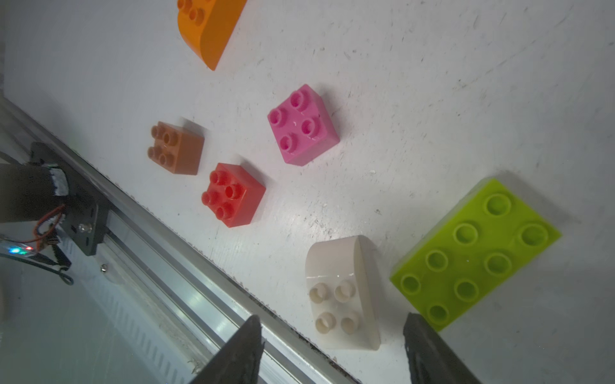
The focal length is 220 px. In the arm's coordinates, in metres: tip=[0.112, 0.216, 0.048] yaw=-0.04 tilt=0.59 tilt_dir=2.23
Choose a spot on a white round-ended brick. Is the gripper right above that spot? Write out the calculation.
White round-ended brick: pixel (340, 292)
Where the gripper would land: (341, 299)
Gap right in the picture ≈ -0.001 m
Gap up in the picture ≈ 0.004 m
Picture right, in the arm's axes = (cos(yaw), sin(yaw)) = (cos(-0.04), sin(-0.04)) = (0.999, -0.040)
Picture up, in the arm's axes = (-sin(yaw), cos(yaw)) = (0.040, 0.999)
Move = gap right × picture right + gap up × picture up = -0.001 × (0.999, -0.040) + 0.004 × (0.040, 0.999) = (-0.001, 0.004) m
Goal = tip + move = (0.112, 0.216) + (-0.001, 0.004) = (0.111, 0.220) m
Length of the move = √((-0.001)² + 0.004²) = 0.004 m
Lined up (within 0.02 m)? 0.004 < 0.02, so yes
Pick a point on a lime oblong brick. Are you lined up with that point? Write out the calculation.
Lime oblong brick: pixel (476, 253)
Where the gripper would land: (341, 299)
Gap right in the picture ≈ 0.058 m
Gap up in the picture ≈ 0.030 m
Picture right, in the arm's axes = (cos(yaw), sin(yaw)) = (cos(-0.04), sin(-0.04)) = (0.999, -0.040)
Picture up, in the arm's axes = (-sin(yaw), cos(yaw)) = (0.040, 0.999)
Move = gap right × picture right + gap up × picture up = 0.058 × (0.999, -0.040) + 0.030 × (0.040, 0.999) = (0.059, 0.028) m
Goal = tip + move = (0.112, 0.216) + (0.059, 0.028) = (0.171, 0.244) m
Length of the move = √(0.059² + 0.028²) = 0.065 m
Lined up (within 0.02 m)? 0.065 ≥ 0.02, so no
